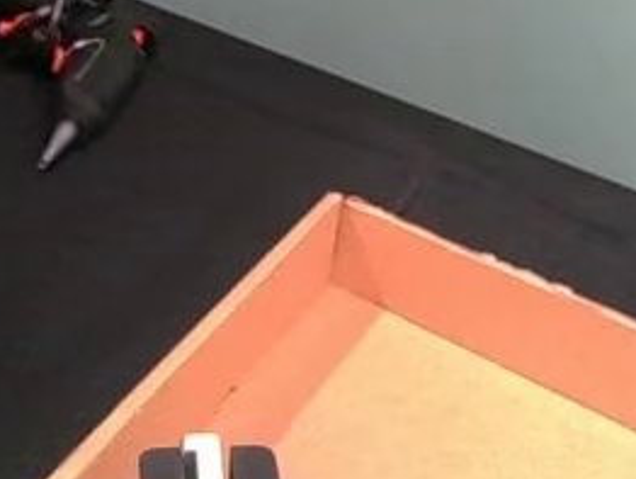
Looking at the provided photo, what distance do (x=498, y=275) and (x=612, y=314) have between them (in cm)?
3.5

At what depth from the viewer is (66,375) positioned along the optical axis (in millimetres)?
317

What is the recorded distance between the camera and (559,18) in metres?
0.715

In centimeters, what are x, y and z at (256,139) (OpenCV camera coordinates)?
(-2.8, -4.5, 43.4)

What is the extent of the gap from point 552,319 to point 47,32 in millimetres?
250

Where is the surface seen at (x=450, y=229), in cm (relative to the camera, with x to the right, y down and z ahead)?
(5.1, -0.5, 40.4)

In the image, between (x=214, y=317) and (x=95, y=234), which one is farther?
(x=95, y=234)

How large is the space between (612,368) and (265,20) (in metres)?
0.593

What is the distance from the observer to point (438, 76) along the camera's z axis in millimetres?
796

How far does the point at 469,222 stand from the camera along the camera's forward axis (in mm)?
410

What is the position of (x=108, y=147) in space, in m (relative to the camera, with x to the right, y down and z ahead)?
(-0.093, -0.041, 0.415)

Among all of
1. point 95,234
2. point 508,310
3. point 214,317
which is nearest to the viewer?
point 214,317

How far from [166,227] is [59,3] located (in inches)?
4.93

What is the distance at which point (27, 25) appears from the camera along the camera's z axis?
42.7 cm

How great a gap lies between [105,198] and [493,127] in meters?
0.470

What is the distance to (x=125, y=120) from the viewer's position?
1.422ft

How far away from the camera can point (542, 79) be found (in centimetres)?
74.8

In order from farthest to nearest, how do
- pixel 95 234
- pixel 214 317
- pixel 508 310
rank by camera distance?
pixel 95 234, pixel 508 310, pixel 214 317

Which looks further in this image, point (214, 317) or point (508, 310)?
point (508, 310)

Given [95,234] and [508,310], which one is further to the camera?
[95,234]

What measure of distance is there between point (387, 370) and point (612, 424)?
7.2 centimetres

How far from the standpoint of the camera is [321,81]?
1.572 ft

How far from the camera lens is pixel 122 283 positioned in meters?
0.354
